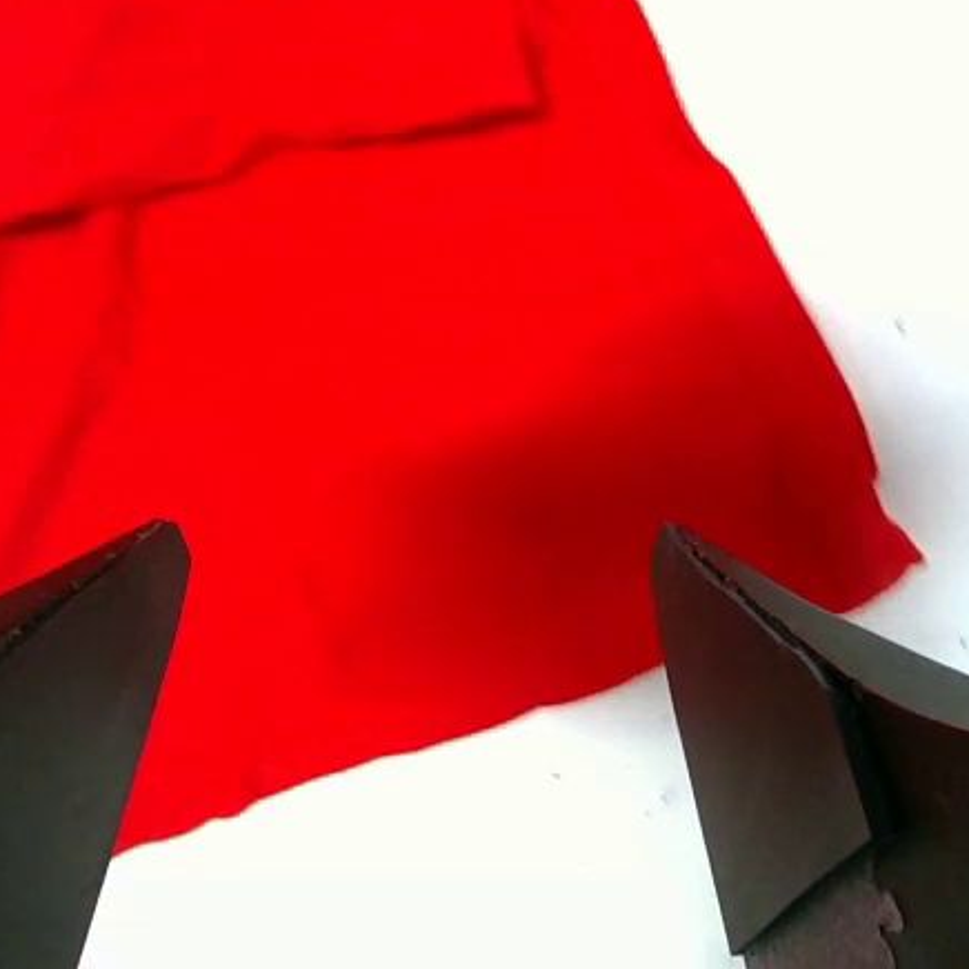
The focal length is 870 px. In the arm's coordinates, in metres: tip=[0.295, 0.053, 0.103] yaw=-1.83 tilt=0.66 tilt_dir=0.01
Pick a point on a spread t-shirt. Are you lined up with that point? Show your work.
Spread t-shirt: pixel (256, 303)
Going straight down, the gripper lands at: (502, 426)
Gap right in the image ~ -0.071 m
Gap up in the image ~ 0.032 m
Image right, in the arm's axes = (cos(yaw), sin(yaw)) = (cos(-1.83), sin(-1.83)) = (-0.256, -0.967)
Image up, in the arm's axes = (-sin(yaw), cos(yaw)) = (0.967, -0.256)
Move = gap right * image right + gap up * image up = -0.071 * (-0.256, -0.967) + 0.032 * (0.967, -0.256) = (0.049, 0.060) m
New position = tip + move = (0.295, 0.053) + (0.049, 0.060) = (0.344, 0.113) m
Length of the move = sqrt(0.049**2 + 0.060**2) = 0.077 m
Lined up (within 0.02 m)? 0.077 >= 0.02, so no
